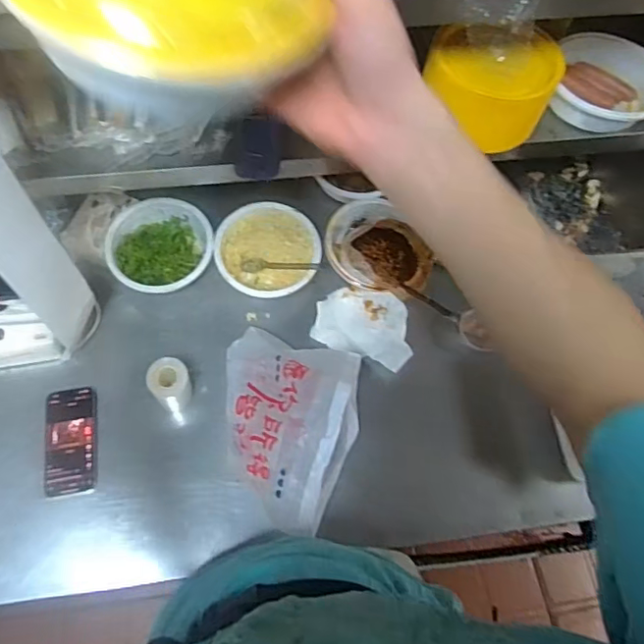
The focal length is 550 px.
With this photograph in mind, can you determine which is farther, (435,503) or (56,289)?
(435,503)

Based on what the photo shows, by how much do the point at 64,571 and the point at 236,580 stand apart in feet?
1.106

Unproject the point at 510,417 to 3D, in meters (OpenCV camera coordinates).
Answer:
(0.318, 0.156, 1.017)

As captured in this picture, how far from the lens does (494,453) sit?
1.030 m

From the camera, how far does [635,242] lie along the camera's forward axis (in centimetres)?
104.5

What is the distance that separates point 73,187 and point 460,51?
54.1 cm

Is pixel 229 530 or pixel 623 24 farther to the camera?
pixel 623 24

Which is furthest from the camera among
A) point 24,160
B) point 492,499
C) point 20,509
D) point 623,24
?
point 623,24

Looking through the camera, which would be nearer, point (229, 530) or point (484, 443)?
point (229, 530)

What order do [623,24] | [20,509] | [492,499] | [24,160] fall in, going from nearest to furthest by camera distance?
[24,160]
[20,509]
[492,499]
[623,24]

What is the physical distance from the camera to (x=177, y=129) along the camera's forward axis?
0.711 meters

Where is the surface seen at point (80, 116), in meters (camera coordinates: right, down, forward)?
(-0.329, -0.281, 0.694)

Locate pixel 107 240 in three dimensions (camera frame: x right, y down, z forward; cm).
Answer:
(-35.1, -13.5, 86.0)

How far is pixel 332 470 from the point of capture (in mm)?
811

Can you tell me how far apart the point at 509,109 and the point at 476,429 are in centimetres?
56.8

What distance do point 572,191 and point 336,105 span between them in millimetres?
905

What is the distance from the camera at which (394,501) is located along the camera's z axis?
0.865 meters

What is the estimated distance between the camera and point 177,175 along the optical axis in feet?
2.391

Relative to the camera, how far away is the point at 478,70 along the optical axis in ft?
2.264

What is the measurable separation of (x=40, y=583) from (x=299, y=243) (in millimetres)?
594

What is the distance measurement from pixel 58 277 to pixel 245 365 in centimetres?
29.0

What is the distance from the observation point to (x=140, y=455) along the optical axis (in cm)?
91.8

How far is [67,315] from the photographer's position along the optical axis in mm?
774
